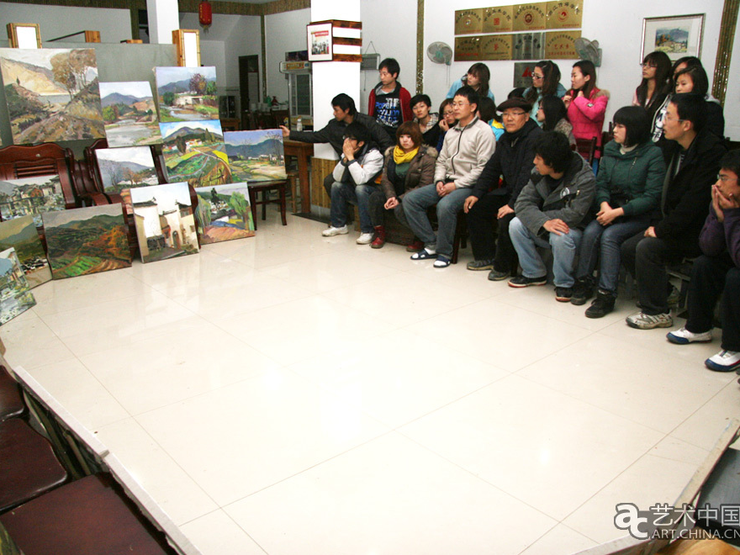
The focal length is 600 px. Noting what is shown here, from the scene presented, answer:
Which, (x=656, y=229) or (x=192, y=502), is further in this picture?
(x=656, y=229)

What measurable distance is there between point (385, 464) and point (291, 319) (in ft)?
5.19

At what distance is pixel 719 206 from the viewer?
10.1 feet

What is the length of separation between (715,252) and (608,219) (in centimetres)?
78

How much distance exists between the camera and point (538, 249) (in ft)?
15.2

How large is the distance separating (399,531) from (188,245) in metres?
3.71

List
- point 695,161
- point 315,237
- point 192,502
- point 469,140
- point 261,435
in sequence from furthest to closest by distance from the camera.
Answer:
1. point 315,237
2. point 469,140
3. point 695,161
4. point 261,435
5. point 192,502

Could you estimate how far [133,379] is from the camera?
2999 mm

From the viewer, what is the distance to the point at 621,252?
148 inches

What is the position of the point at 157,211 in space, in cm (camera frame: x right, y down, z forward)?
(-175, -55, 494)

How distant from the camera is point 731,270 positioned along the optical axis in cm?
305

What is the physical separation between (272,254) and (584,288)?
2568 mm

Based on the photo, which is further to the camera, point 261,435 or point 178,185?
point 178,185

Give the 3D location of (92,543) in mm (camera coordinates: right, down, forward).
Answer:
(-559, 537, 1209)

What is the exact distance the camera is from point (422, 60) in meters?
8.10

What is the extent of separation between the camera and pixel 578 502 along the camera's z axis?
211cm

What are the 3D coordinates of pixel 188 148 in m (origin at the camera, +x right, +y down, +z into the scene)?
(-1.63, -1.16, 5.37)

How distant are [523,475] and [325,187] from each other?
4.22 meters

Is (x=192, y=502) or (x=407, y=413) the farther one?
(x=407, y=413)

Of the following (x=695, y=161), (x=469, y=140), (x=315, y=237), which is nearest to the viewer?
(x=695, y=161)

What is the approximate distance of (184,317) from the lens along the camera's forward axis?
3776 millimetres

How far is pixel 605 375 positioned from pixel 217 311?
236cm

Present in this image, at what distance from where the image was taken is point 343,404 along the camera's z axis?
276 centimetres
